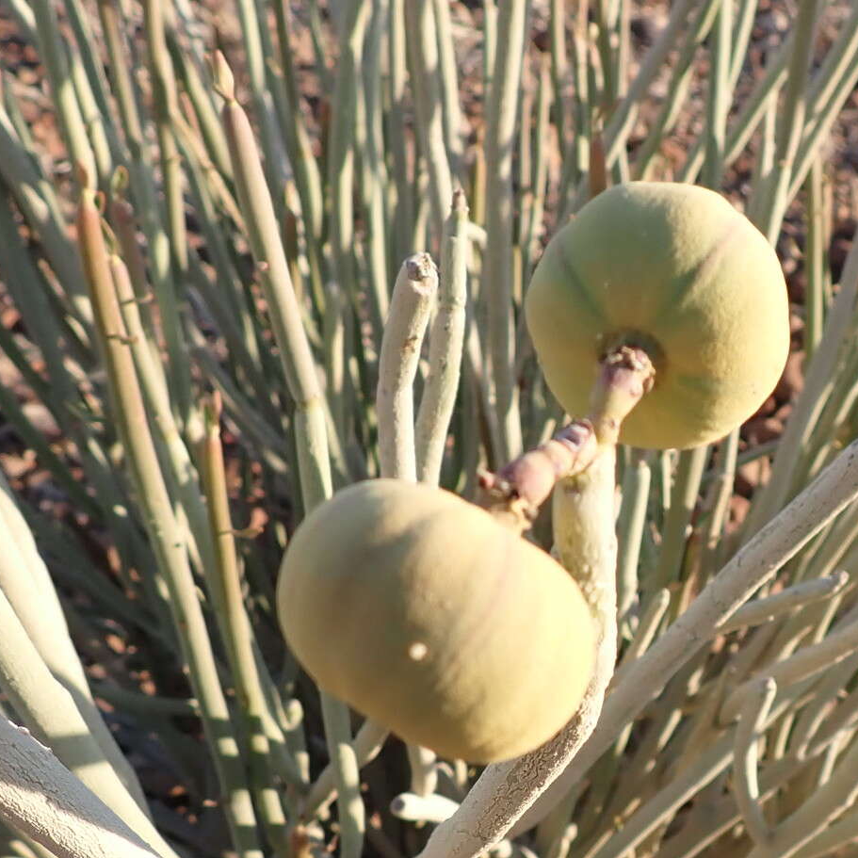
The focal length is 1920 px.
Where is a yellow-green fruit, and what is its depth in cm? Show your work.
Location: (437, 619)
Opposite edges: (294, 538), (575, 704)
Size in pixels = √((575 − 294)² + (704 − 538)²) = 326 px
Physical size ≈ 2.4 cm
Depth = focal length × physical size ÷ size in pixels = 1920 × 2.4 ÷ 326 = 14.1 cm
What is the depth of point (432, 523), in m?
0.14
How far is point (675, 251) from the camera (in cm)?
16.7
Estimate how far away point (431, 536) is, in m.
0.14
